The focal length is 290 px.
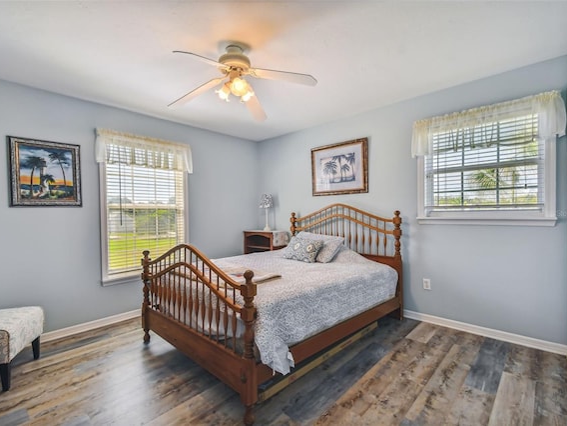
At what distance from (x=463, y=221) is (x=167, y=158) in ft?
11.5

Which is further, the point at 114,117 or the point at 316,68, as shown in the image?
the point at 114,117

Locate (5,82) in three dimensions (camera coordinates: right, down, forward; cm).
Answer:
(-258, -121, 257)

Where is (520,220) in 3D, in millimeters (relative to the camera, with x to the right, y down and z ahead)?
(2117, 67, 2671)

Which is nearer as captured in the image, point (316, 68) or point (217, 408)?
point (217, 408)

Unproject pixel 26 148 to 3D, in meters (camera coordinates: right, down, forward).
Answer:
(-2.48, -0.62, 2.68)

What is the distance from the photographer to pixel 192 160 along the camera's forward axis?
159 inches

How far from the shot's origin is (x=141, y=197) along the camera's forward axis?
3533 mm

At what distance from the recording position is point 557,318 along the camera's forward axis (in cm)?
257

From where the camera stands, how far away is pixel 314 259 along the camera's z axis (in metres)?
3.36

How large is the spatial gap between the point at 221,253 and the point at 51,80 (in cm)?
285

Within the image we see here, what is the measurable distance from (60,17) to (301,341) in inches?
105

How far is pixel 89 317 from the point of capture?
3071mm

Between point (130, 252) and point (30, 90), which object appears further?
point (130, 252)

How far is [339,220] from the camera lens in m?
3.94

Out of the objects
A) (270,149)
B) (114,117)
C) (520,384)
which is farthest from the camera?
(270,149)

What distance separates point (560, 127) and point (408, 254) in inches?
67.0

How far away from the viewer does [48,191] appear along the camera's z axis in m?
2.81

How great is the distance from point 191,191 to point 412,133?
291 cm

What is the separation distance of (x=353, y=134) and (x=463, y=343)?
259 cm

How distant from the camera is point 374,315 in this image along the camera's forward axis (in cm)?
287

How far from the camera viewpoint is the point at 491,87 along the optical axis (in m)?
2.85

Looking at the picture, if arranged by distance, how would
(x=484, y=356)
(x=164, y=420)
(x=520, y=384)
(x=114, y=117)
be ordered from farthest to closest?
1. (x=114, y=117)
2. (x=484, y=356)
3. (x=520, y=384)
4. (x=164, y=420)
